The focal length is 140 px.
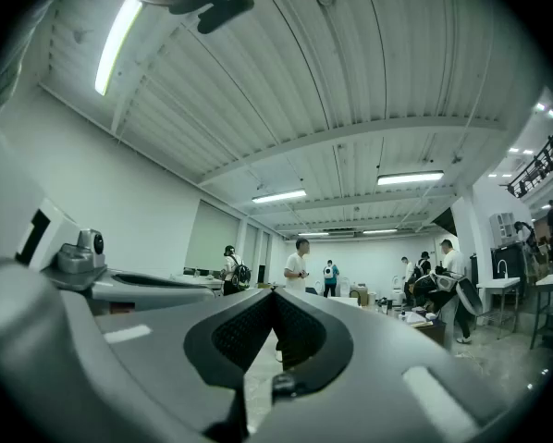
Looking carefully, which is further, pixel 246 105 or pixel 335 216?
pixel 335 216

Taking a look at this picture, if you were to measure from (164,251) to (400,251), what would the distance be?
21.551 feet

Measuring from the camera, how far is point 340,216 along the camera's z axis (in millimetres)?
3954

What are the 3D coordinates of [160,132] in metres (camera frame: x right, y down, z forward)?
(-1.752, -1.342, 1.518)

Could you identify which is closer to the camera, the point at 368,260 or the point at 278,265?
the point at 368,260

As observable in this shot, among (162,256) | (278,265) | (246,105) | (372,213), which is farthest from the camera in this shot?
(278,265)

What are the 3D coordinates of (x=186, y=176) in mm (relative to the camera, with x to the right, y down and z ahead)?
(-1764, -887, 2375)

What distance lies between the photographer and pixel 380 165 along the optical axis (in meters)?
1.863

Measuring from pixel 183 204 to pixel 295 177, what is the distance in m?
2.316

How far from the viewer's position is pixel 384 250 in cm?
412.8

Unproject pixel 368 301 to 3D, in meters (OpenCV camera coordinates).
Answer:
(3.126, 2.737, 3.878)

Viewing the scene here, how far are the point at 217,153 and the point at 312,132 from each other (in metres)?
1.475

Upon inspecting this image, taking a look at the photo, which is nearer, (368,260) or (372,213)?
(372,213)

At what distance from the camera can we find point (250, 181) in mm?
2714

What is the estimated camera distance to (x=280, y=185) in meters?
2.768

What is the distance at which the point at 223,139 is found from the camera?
173.0cm

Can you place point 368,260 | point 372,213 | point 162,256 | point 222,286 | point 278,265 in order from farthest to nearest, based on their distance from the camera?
point 278,265, point 368,260, point 372,213, point 222,286, point 162,256

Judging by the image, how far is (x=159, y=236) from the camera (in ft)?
6.769

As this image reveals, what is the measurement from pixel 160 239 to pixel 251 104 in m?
2.581

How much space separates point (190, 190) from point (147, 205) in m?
0.993

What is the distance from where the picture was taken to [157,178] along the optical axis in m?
2.069

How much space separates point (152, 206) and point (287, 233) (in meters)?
4.270

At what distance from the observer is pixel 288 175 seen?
2.441m
